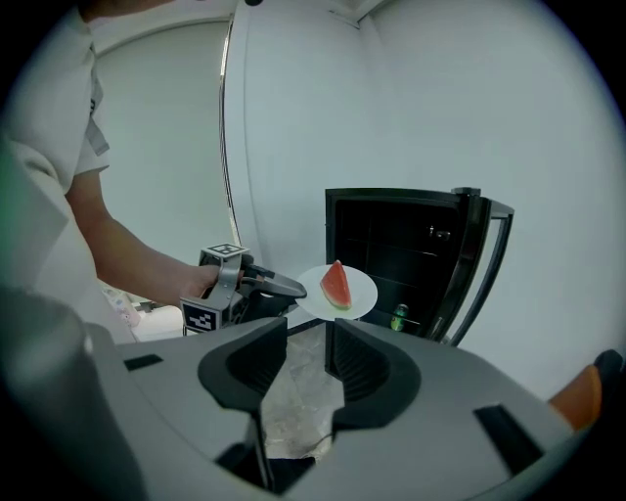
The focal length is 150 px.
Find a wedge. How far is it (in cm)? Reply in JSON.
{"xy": [336, 287], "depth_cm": 22.7}
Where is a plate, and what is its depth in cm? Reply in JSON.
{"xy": [359, 295], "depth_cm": 23.6}
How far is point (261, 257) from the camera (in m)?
0.810
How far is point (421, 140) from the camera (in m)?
0.653
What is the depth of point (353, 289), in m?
0.248
